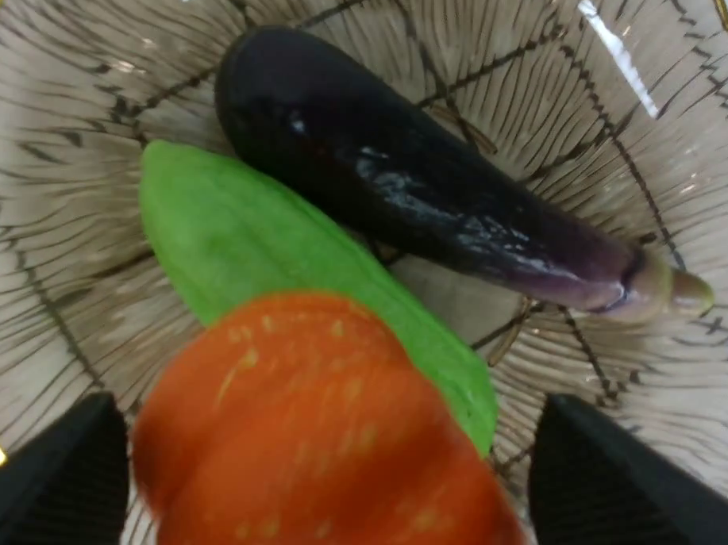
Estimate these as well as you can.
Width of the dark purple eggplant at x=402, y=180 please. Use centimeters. I'd estimate 3.3 cm.
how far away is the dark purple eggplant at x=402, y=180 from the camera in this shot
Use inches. 7.1 in.
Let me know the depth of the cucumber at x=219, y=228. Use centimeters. Close to 17.6 cm.
